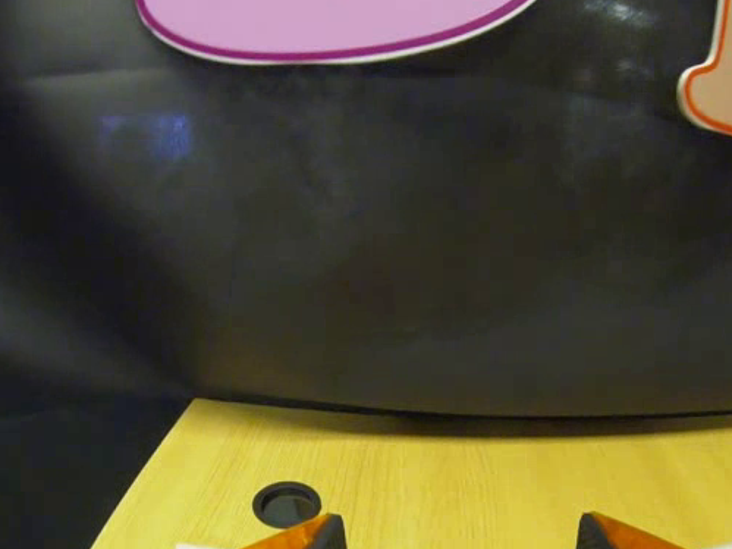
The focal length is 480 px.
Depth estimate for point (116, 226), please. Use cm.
33.2

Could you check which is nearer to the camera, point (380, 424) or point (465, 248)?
point (465, 248)

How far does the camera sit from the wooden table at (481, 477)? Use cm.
34.3

